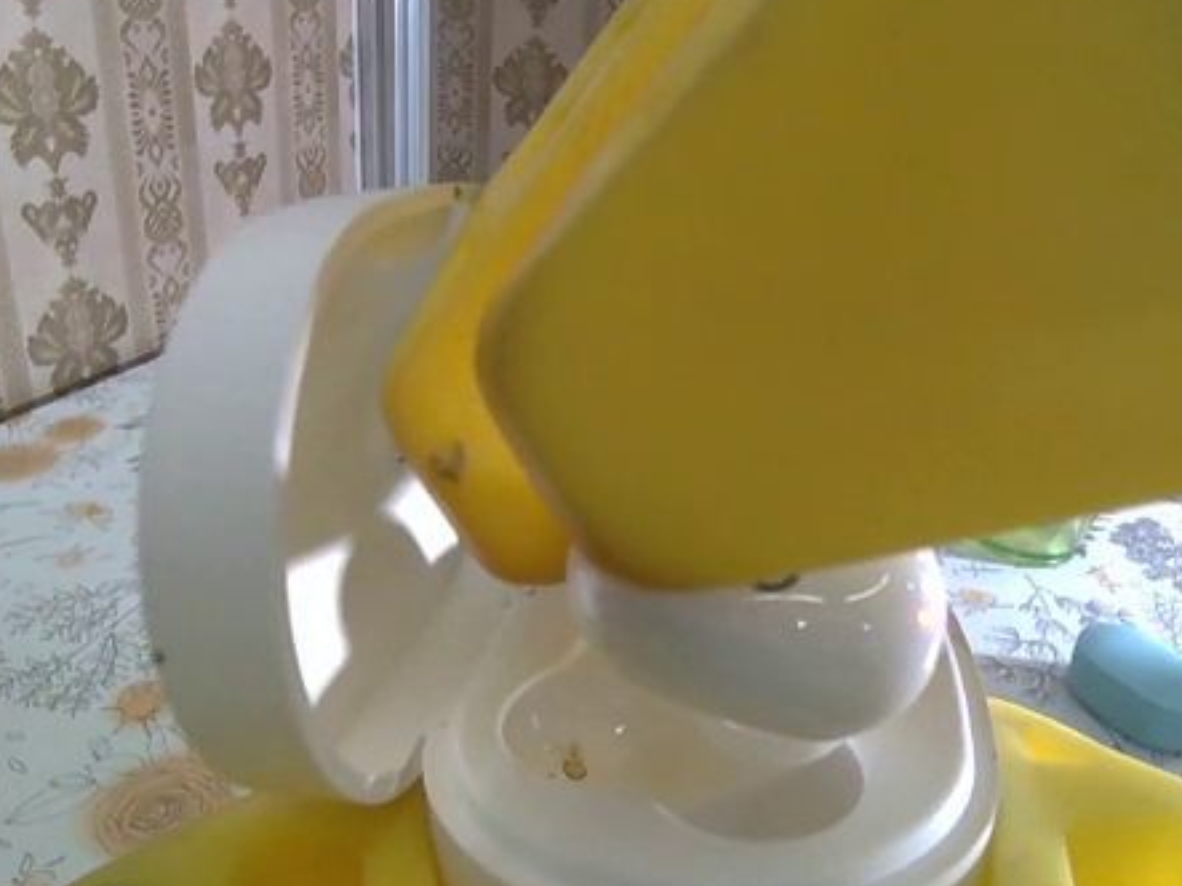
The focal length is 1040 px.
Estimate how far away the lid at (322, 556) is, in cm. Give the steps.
Real size ≈ 3.5 cm
Opposite edges: (282, 212), (351, 798)
Apparent size = √((351 - 282)² + (798 - 212)²) = 590 px
Depth = focal length × real size / apparent size = 1040 × 3.5 / 590 = 6.2 cm
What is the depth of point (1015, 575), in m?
0.52
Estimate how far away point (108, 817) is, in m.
0.33
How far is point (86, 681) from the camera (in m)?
0.38
